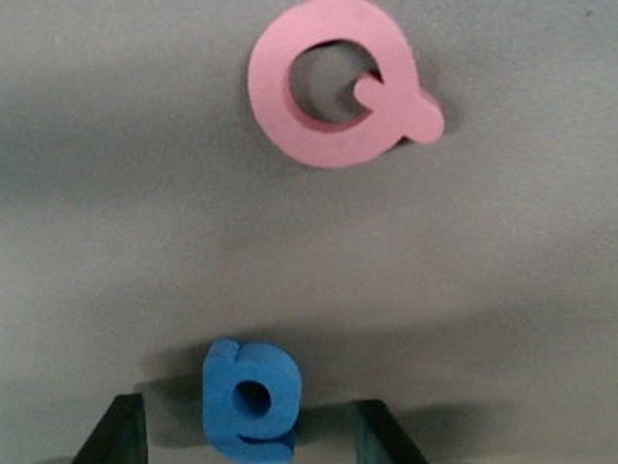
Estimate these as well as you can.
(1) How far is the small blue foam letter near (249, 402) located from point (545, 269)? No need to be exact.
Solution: 8cm
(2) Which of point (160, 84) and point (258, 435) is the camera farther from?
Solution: point (258, 435)
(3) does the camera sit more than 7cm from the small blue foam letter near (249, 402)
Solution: yes
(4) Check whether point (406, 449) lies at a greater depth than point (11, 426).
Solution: no
